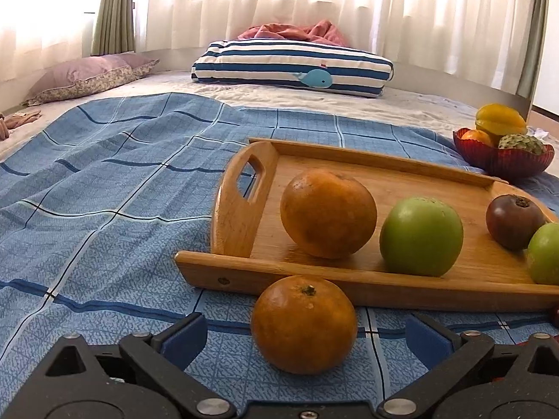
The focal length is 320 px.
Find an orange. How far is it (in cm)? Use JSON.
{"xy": [304, 324], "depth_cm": 14.1}
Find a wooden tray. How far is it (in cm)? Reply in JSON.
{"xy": [395, 286], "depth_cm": 19.2}
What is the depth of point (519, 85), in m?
1.402
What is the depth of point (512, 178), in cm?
48.9
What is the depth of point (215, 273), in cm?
18.9
